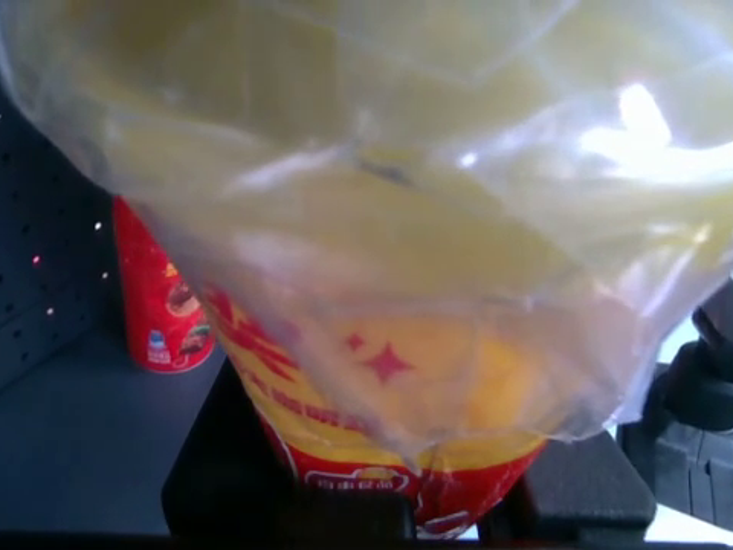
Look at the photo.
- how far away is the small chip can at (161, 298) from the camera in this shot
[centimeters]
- 32.9 cm.
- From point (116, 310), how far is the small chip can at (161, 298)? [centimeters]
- 9.9 cm.
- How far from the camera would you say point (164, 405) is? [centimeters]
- 35.2 cm.
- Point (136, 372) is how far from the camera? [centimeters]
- 36.5 cm.
